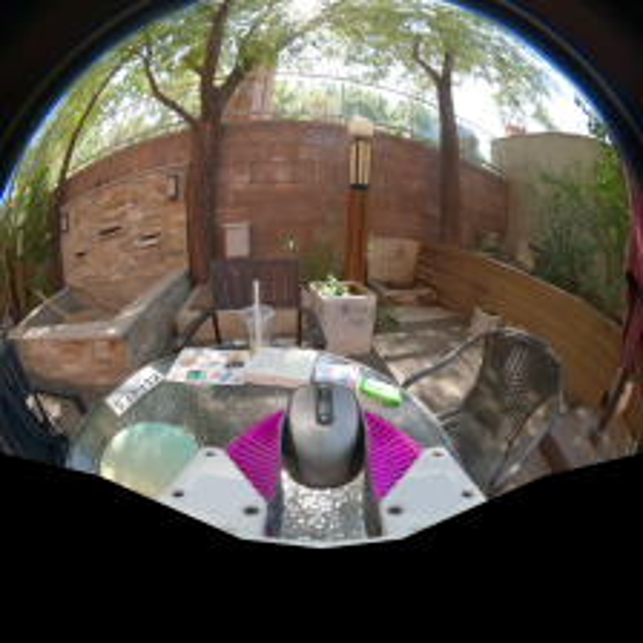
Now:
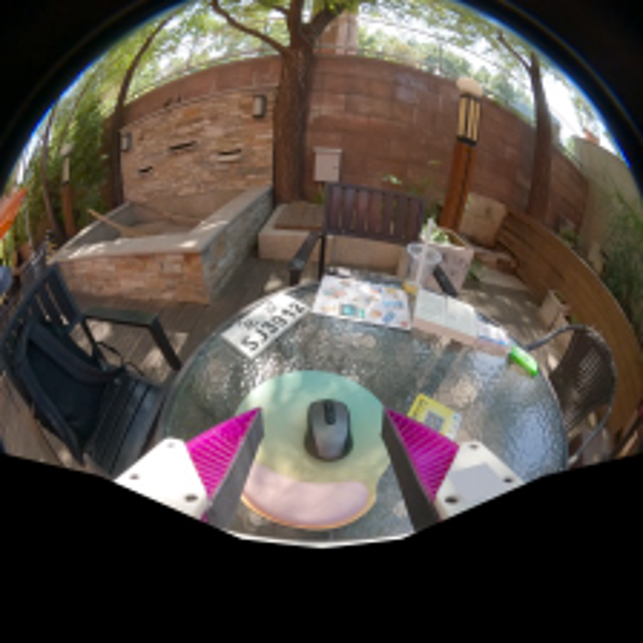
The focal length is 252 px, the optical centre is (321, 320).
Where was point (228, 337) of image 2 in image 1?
[108, 401]
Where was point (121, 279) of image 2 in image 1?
[65, 363]
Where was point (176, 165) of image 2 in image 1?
[105, 250]
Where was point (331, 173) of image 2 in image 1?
[242, 248]
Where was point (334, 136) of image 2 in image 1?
[241, 209]
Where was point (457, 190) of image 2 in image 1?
[355, 240]
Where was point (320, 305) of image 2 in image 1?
[172, 374]
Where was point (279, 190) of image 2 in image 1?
[196, 271]
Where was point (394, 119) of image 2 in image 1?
[296, 181]
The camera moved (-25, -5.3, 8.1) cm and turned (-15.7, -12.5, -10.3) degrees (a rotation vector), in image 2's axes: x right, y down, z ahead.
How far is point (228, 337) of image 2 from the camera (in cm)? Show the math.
Match in image 1: (108, 401)
Lens distortion: too large to triangulate
Estimated depth: about 45.3 cm
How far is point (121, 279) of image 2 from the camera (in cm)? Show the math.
Match in image 1: (65, 363)
Lens distortion: too large to triangulate
Estimated depth: about 155.2 cm
